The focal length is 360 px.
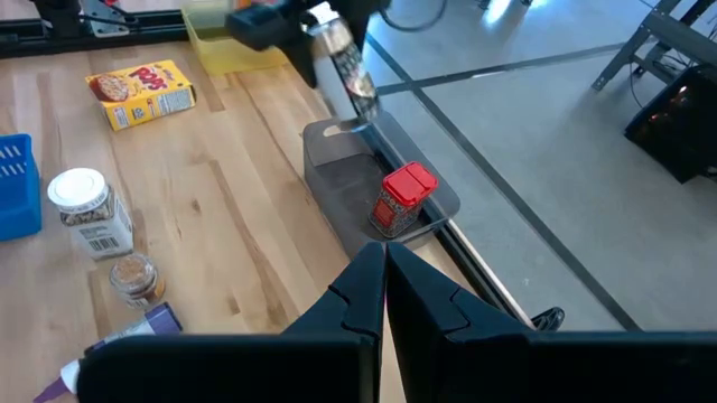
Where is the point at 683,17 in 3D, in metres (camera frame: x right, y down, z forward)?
(2.228, -1.247, 2.458)

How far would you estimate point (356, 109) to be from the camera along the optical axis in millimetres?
395

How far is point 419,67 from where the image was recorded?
7.782 ft

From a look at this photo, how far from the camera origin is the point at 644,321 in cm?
154.1

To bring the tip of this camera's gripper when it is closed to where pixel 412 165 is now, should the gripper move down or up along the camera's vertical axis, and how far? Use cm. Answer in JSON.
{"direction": "up", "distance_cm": 6.4}

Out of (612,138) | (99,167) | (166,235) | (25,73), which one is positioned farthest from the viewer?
(612,138)

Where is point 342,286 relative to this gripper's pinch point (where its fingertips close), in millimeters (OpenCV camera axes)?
(-13, -1, -34)

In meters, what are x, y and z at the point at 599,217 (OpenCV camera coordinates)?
(1.259, 0.087, 1.867)

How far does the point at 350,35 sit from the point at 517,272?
1.459 meters

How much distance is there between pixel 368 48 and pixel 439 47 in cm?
55.7

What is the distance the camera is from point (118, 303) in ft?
1.244

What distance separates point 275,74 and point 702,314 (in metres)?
2.095

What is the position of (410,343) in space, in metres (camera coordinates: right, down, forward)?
(0.012, 0.031, 0.079)

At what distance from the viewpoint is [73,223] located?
0.339 meters

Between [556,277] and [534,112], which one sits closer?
[556,277]

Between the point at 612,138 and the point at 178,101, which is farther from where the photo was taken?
the point at 612,138

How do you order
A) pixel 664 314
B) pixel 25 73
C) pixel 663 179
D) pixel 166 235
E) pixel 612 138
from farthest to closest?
pixel 612 138 > pixel 663 179 > pixel 664 314 > pixel 25 73 > pixel 166 235

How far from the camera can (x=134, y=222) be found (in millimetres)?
437

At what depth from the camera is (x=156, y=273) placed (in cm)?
36.5

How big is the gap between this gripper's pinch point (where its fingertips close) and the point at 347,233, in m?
0.344

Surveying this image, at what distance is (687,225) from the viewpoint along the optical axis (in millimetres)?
1962

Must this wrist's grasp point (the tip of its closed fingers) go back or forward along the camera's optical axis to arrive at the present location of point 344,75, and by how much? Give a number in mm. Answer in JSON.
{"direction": "forward", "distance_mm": 266}

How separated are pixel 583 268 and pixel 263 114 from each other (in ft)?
5.418

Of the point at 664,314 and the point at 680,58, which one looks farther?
the point at 680,58

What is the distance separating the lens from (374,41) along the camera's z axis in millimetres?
2457

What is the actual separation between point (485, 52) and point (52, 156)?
279.1 centimetres

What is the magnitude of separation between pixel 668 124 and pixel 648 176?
1.051 ft
